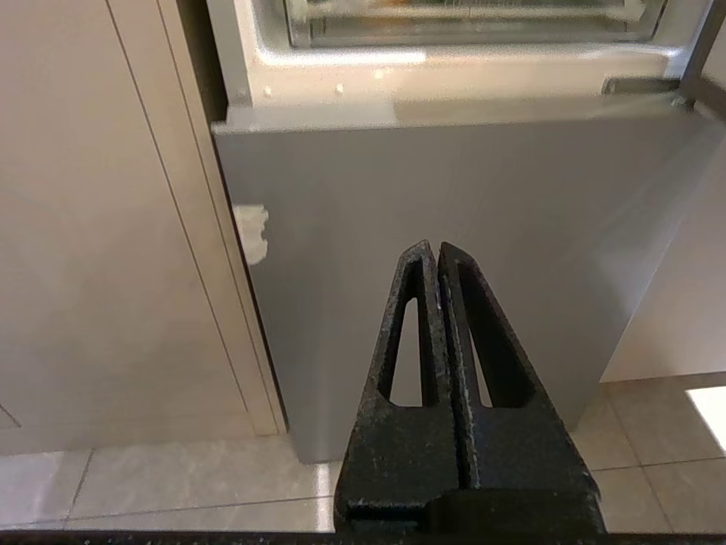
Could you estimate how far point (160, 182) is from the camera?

From the viewpoint of this photo, point (160, 182) is 68.5 cm away.

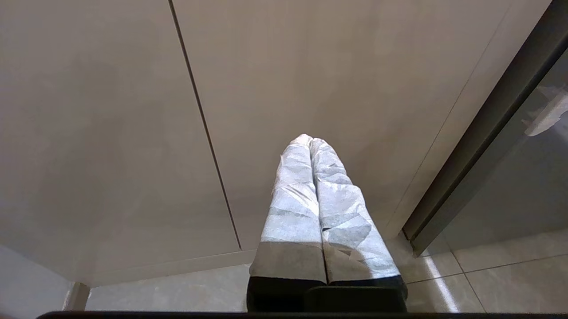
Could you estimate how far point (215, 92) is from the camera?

From the viewpoint of this photo, point (215, 92) is 44.0 cm away.

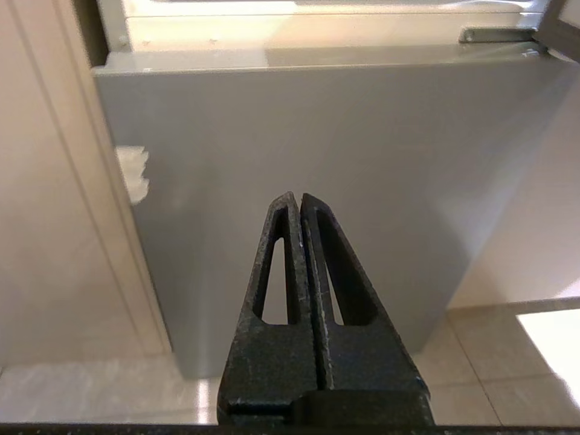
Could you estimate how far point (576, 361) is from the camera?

From the viewpoint of this photo, point (576, 361) is 110.6 cm away.

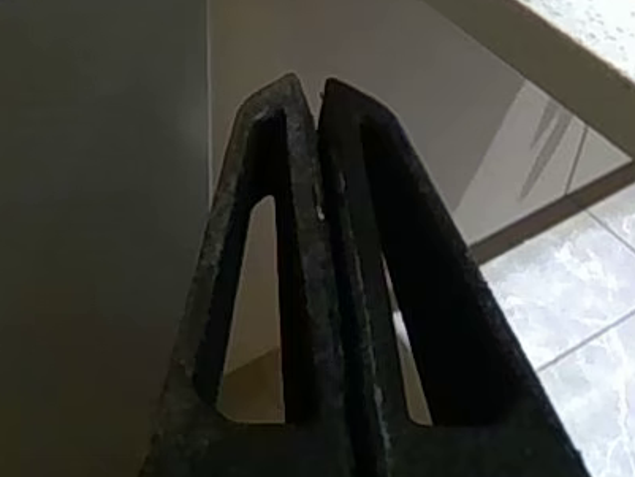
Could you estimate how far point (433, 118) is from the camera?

From the viewpoint of this photo, point (433, 118) is 119.3 cm away.

